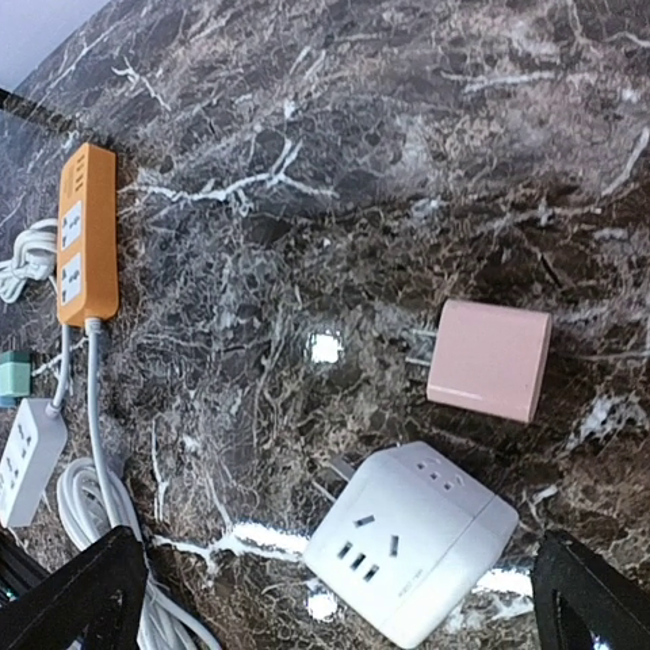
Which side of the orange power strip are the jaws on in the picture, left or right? right
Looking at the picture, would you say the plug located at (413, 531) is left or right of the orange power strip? right
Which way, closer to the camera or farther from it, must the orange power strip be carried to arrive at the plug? closer
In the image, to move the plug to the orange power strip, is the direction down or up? up
